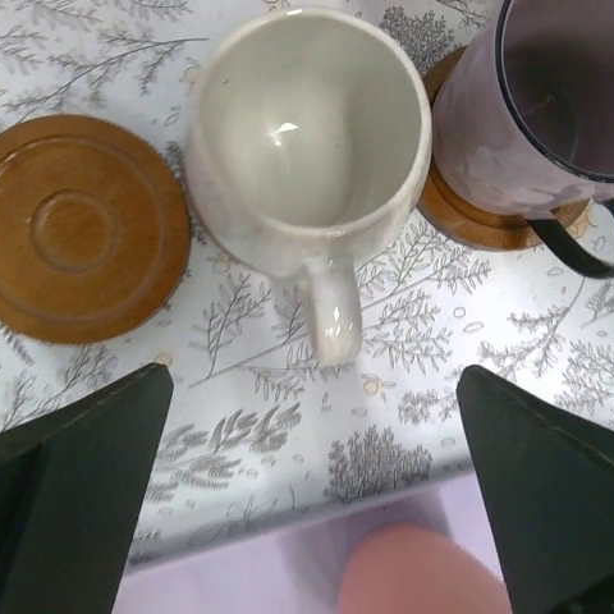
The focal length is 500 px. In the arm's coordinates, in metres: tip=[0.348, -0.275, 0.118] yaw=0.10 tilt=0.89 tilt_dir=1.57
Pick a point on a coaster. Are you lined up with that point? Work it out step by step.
Coaster: at (70, 214)
Where the gripper would land if it went straight down: (289, 351)
Offset right in the picture: about -0.106 m
Offset up in the picture: about 0.066 m
Picture right, in the arm's axes = (cos(yaw), sin(yaw)) = (cos(0.10), sin(0.10)) = (0.995, 0.100)
Picture up, in the arm's axes = (-sin(yaw), cos(yaw)) = (-0.100, 0.995)
Move = offset right * picture right + offset up * picture up = -0.106 * (0.995, 0.100) + 0.066 * (-0.100, 0.995) = (-0.112, 0.055) m
New position = tip + move = (0.348, -0.275) + (-0.112, 0.055) = (0.236, -0.220) m
Length of the move = sqrt((-0.112)^2 + 0.055^2) = 0.125 m
Lined up (within 0.02 m)? 0.125 >= 0.02, so no
